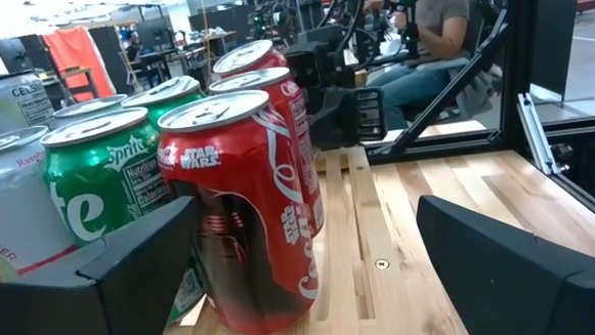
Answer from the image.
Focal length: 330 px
- How far ahead of the fingertips is the green Sprite can @ (103, 176), measured along the gripper's pointing direction?
1) 43 mm
2) 22 mm
- 1
- How far ahead of the fingertips is the red Coca-Cola can @ (255, 55), measured along the gripper's pointing direction?
1) 152 mm
2) 692 mm
3) 1478 mm
4) 324 mm
- 1
- As viewed from the wrist camera, by how much is the red Coca-Cola can @ (255, 55) above or below the gripper's line?
1) down: 41 mm
2) up: 41 mm
- 2
- Do you need to move left to be aligned with the green Sprite can @ (103, 176)?
1) No
2) Yes
- 2
- Is the red Coca-Cola can @ (255, 55) positioned to the left or right of the gripper in this frame?
1) left
2) right
- 1
